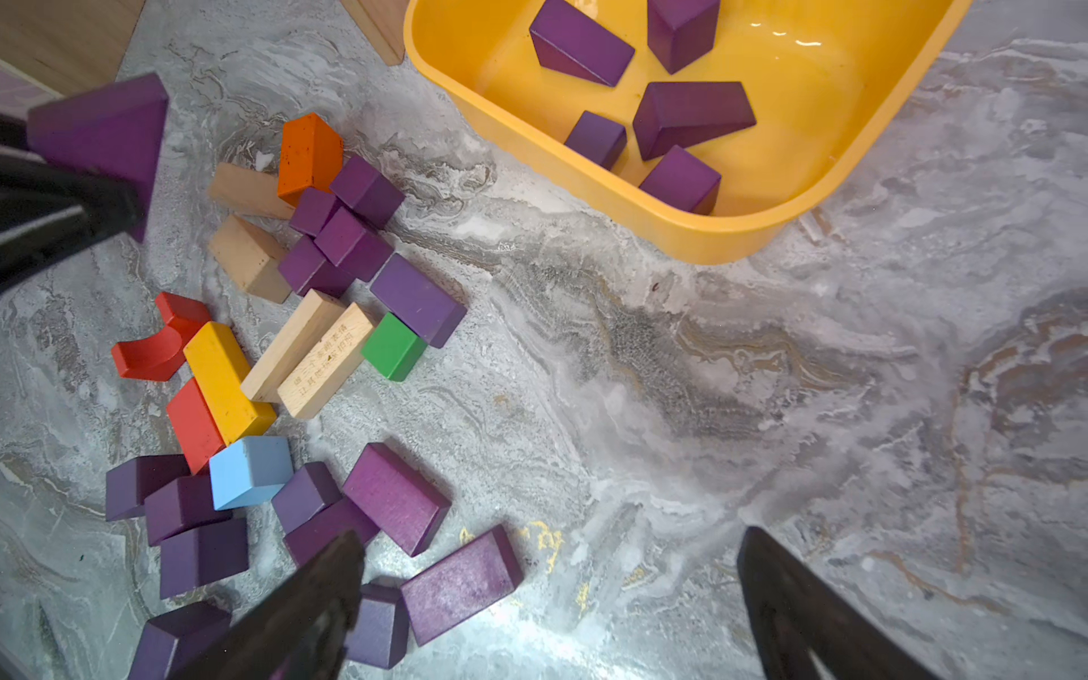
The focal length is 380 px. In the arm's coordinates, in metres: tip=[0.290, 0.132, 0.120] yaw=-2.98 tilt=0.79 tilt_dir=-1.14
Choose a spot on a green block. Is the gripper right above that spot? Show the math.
Green block: pixel (394, 345)
Going straight down, the gripper lands at: (599, 502)
Offset right in the picture ~ -0.121 m
Offset up in the picture ~ 0.080 m
Picture right, in the arm's axes = (cos(yaw), sin(yaw)) = (cos(-2.98), sin(-2.98)) = (-0.987, -0.161)
Picture up, in the arm's axes = (-sin(yaw), cos(yaw)) = (0.161, -0.987)
Move = offset right * picture right + offset up * picture up = -0.121 * (-0.987, -0.161) + 0.080 * (0.161, -0.987) = (0.132, -0.059) m
New position = tip + move = (0.290, 0.132) + (0.132, -0.059) = (0.422, 0.073) m
Length of the move = sqrt(0.132**2 + (-0.059)**2) = 0.145 m
Lined up (within 0.02 m)? 0.145 >= 0.02, so no
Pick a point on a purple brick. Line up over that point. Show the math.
Purple brick: pixel (402, 287)
Going straight down, the gripper lands at: (599, 502)
Offset right in the picture ~ -0.118 m
Offset up in the picture ~ 0.115 m
Picture right, in the arm's axes = (cos(yaw), sin(yaw)) = (cos(-2.98), sin(-2.98)) = (-0.987, -0.161)
Picture up, in the arm's axes = (-sin(yaw), cos(yaw)) = (0.161, -0.987)
Move = offset right * picture right + offset up * picture up = -0.118 * (-0.987, -0.161) + 0.115 * (0.161, -0.987) = (0.135, -0.095) m
New position = tip + move = (0.290, 0.132) + (0.135, -0.095) = (0.425, 0.037) m
Length of the move = sqrt(0.135**2 + (-0.095)**2) = 0.165 m
Already lined up (within 0.02 m)? 0.165 >= 0.02, so no
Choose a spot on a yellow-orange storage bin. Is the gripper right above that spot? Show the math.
Yellow-orange storage bin: pixel (829, 62)
Going straight down, the gripper lands at: (599, 502)
Offset right in the picture ~ 0.134 m
Offset up in the picture ~ 0.215 m
Picture right, in the arm's axes = (cos(yaw), sin(yaw)) = (cos(-2.98), sin(-2.98)) = (-0.987, -0.161)
Picture up, in the arm's axes = (-sin(yaw), cos(yaw)) = (0.161, -0.987)
Move = offset right * picture right + offset up * picture up = 0.134 * (-0.987, -0.161) + 0.215 * (0.161, -0.987) = (-0.098, -0.234) m
New position = tip + move = (0.290, 0.132) + (-0.098, -0.234) = (0.192, -0.102) m
Length of the move = sqrt((-0.098)**2 + (-0.234)**2) = 0.254 m
Lined up (within 0.02 m)? 0.254 >= 0.02, so no
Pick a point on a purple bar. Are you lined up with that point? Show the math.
Purple bar: pixel (179, 508)
Going straight down, the gripper lands at: (599, 502)
Offset right in the picture ~ -0.251 m
Offset up in the picture ~ -0.010 m
Picture right, in the arm's axes = (cos(yaw), sin(yaw)) = (cos(-2.98), sin(-2.98)) = (-0.987, -0.161)
Picture up, in the arm's axes = (-sin(yaw), cos(yaw)) = (0.161, -0.987)
Move = offset right * picture right + offset up * picture up = -0.251 * (-0.987, -0.161) + (-0.010) * (0.161, -0.987) = (0.246, 0.050) m
New position = tip + move = (0.290, 0.132) + (0.246, 0.050) = (0.536, 0.182) m
Length of the move = sqrt(0.246**2 + 0.050**2) = 0.251 m
Lined up (within 0.02 m)? 0.251 >= 0.02, so no
